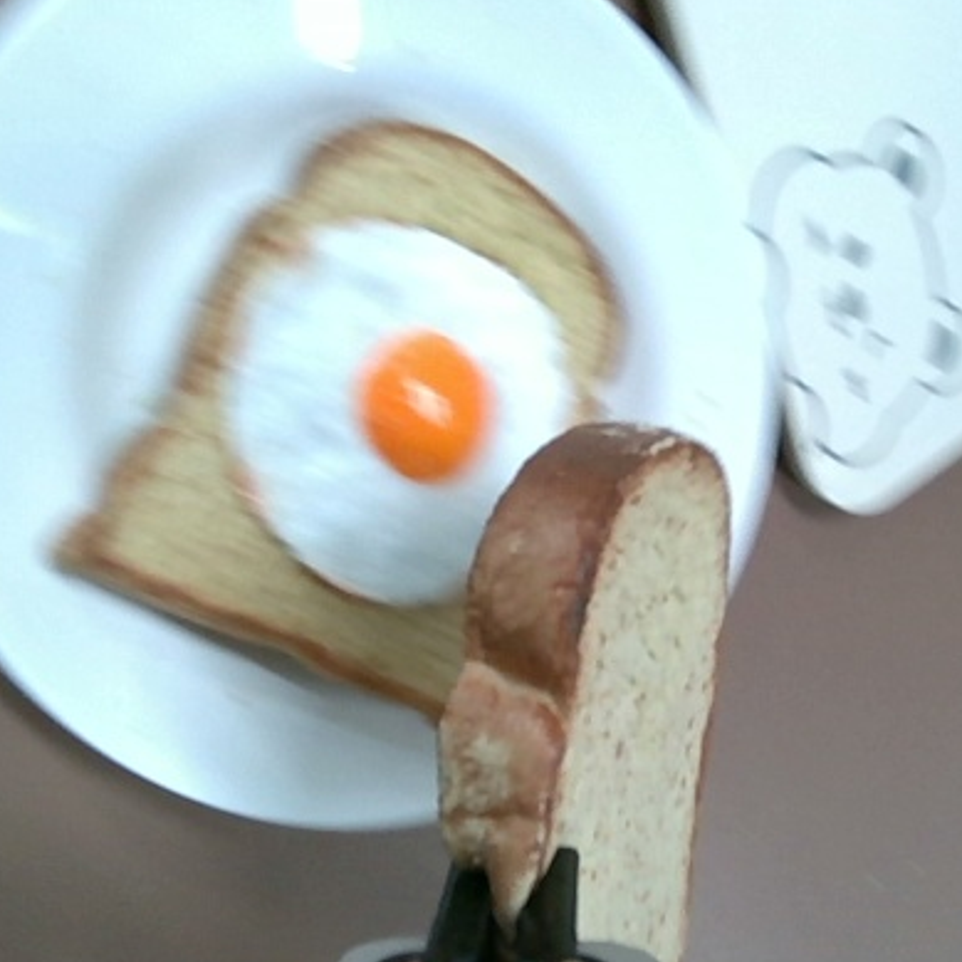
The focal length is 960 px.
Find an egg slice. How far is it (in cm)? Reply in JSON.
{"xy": [396, 379], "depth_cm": 23.1}
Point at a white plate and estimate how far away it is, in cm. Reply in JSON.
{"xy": [127, 102], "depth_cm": 20.1}
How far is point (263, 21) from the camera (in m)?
0.211
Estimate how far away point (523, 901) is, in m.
0.138
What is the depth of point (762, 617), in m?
0.362
